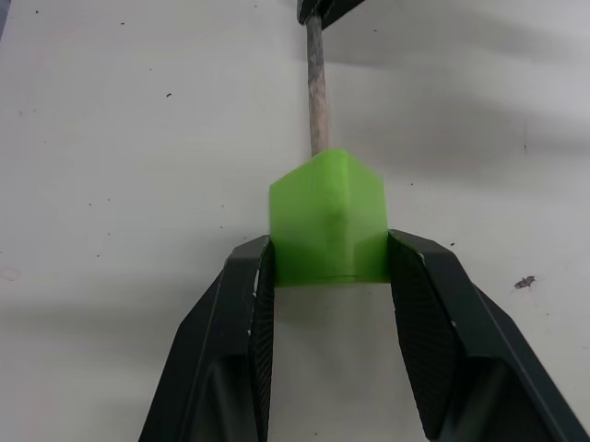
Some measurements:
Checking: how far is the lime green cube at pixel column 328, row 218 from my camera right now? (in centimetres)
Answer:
Around 8.2 cm.
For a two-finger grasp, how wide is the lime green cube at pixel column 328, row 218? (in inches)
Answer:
1.2 in
